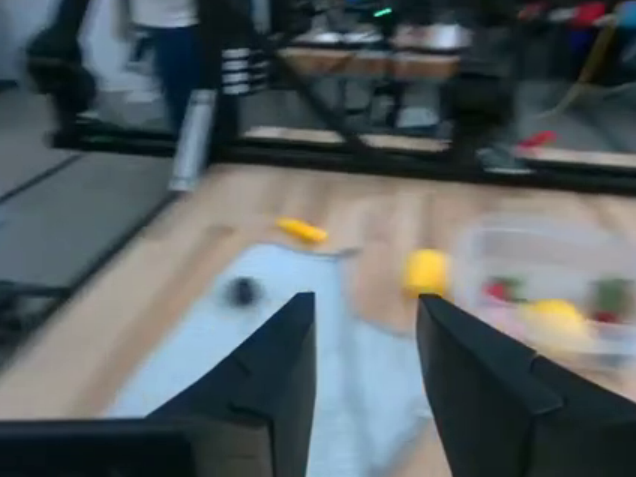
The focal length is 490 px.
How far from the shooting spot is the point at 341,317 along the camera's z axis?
1.335 feet

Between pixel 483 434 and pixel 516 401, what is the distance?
0.013 metres

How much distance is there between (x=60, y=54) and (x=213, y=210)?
379 mm

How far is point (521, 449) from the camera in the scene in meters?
0.064

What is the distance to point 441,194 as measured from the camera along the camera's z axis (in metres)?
0.646

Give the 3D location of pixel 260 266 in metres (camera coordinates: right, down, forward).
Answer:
(-0.054, 0.026, 0.463)

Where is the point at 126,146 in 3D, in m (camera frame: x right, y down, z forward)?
(-0.299, -0.145, 0.770)

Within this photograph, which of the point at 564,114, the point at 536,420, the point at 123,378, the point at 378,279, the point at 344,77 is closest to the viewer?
the point at 536,420

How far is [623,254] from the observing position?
43.1cm

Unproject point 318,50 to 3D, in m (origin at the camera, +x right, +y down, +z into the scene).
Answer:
(0.004, -0.679, 1.749)

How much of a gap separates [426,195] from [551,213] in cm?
15.5

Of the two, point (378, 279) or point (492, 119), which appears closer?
point (378, 279)

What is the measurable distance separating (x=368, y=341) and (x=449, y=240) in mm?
199

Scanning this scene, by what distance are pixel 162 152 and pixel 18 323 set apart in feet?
1.434

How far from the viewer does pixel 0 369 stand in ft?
1.163

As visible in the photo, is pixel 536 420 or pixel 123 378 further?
pixel 123 378

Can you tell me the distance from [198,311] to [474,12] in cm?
32.7

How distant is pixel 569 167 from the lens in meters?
0.682

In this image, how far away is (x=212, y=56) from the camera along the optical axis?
66.6 cm

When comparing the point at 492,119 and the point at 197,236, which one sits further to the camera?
the point at 492,119

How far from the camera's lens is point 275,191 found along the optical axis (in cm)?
64.3

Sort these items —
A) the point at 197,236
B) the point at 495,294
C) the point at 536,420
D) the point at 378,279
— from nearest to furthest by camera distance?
the point at 536,420
the point at 495,294
the point at 378,279
the point at 197,236

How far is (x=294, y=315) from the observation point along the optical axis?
0.091m
